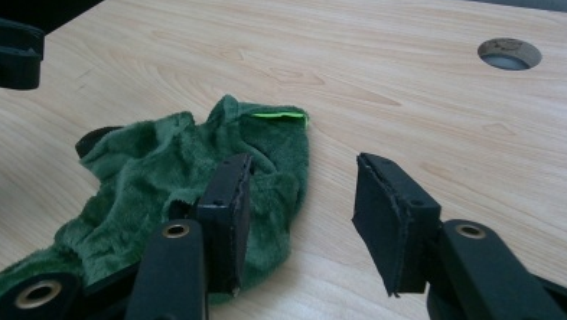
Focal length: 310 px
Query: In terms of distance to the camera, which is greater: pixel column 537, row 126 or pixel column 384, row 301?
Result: pixel column 537, row 126
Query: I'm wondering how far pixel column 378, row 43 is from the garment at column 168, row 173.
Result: 24.2 cm
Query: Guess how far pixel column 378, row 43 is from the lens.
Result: 32.1 cm
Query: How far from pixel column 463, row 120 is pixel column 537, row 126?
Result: 4.9 cm
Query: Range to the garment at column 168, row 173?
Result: 22.9 cm
